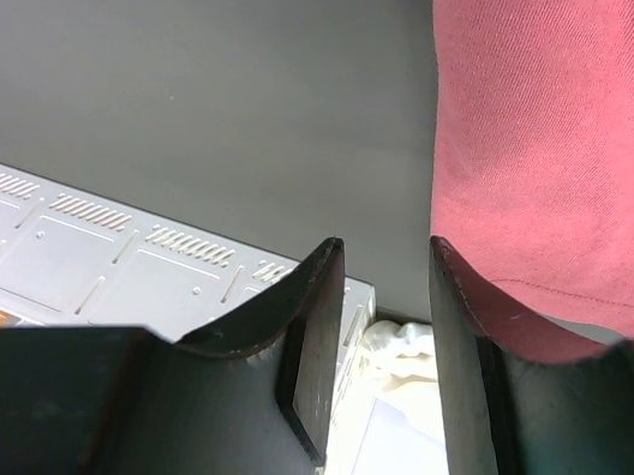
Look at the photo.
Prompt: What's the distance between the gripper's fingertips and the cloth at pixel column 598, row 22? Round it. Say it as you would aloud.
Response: Nine centimetres.

